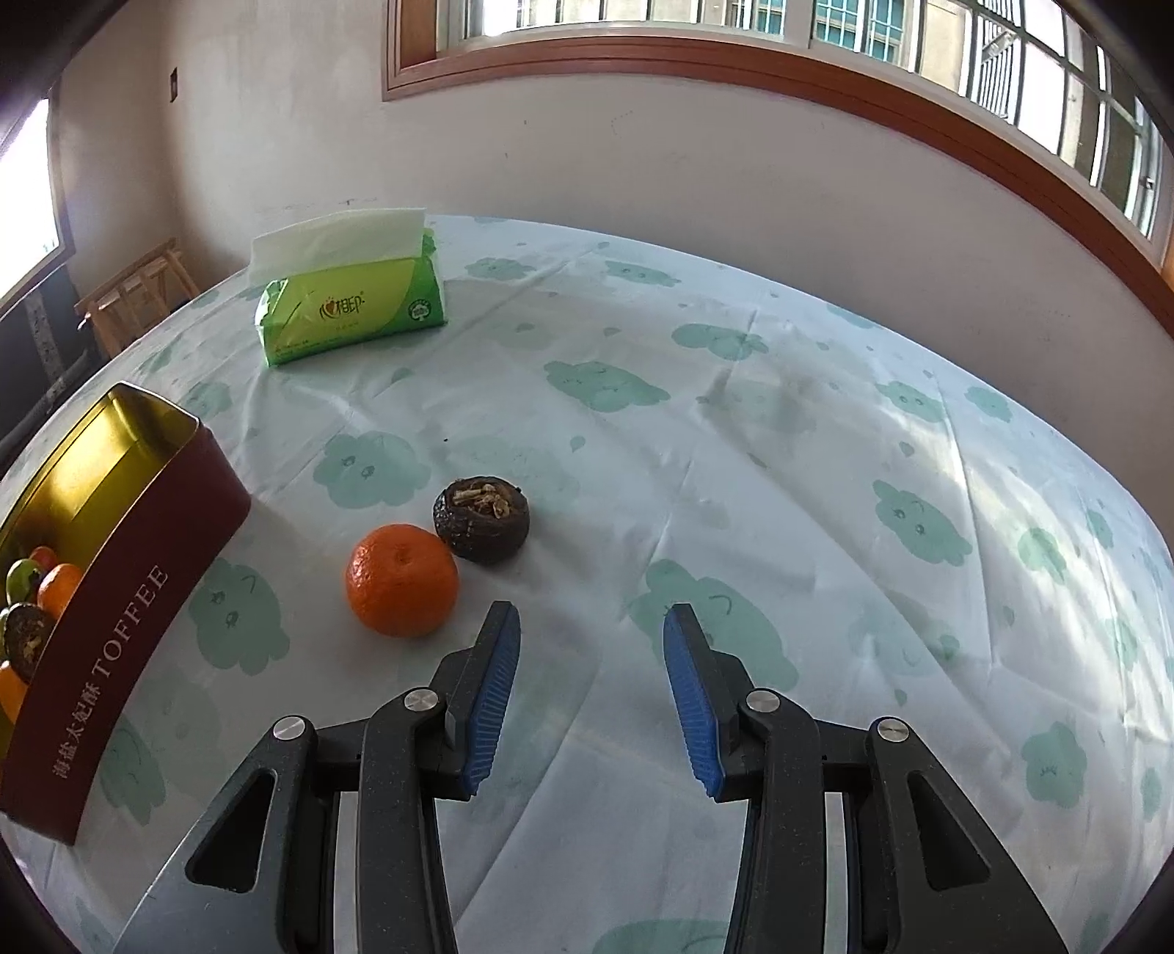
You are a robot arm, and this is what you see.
(1) Quick one: depth of the orange at pixel (401, 577) in centimetres?
Solution: 12.8 cm
(2) Planning a pinch grasp on the dark wrinkled fruit at pixel (478, 514): how wide is it in centimetres?
Solution: 3.5 cm
(3) How far away does the cloth at pixel (866, 525) sit from the point where this was shot in centimetres?
Solution: 18.4 cm
